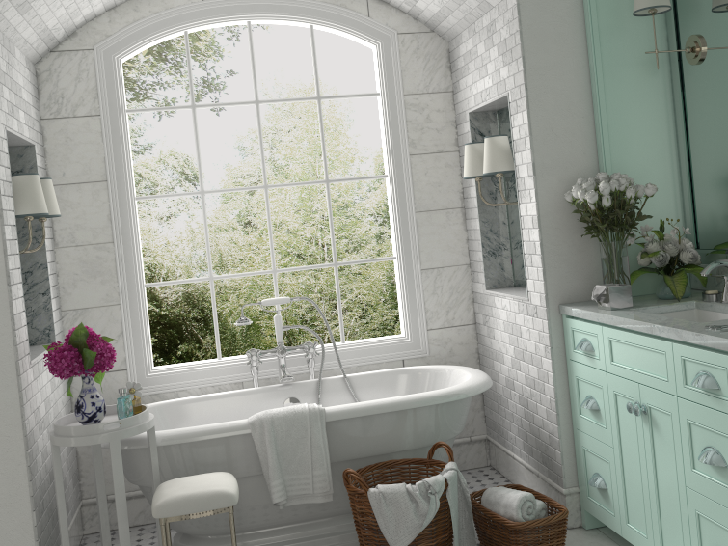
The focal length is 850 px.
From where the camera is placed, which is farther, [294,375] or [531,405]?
[294,375]

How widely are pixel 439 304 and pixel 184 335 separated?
5.42 metres

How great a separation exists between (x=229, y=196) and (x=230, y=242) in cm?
55

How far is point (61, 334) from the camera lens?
4975 millimetres

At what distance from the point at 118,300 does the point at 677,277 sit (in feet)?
10.3

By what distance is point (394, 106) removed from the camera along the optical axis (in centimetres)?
534

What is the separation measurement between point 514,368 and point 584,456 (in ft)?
2.51

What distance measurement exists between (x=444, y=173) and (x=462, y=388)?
5.18 feet

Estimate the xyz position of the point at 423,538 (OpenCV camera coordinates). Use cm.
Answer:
(26, 117, 382)

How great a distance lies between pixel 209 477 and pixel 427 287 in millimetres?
2064

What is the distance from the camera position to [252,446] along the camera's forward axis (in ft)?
13.9

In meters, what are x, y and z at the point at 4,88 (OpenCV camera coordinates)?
(-1.70, -0.88, 4.08)

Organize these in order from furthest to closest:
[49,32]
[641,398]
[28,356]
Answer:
[49,32]
[28,356]
[641,398]

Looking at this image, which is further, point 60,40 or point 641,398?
point 60,40

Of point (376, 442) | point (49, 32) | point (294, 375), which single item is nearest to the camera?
point (376, 442)

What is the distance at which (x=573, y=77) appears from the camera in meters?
4.27

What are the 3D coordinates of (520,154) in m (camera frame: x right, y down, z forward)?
(0.81, -0.62, 4.40)

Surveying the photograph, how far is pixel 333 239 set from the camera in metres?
5.34

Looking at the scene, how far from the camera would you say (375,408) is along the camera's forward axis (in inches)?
168

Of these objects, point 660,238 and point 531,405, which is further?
point 531,405

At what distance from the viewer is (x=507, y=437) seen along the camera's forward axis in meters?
5.15

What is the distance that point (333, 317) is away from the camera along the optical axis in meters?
10.5

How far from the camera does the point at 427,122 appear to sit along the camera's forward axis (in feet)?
17.7
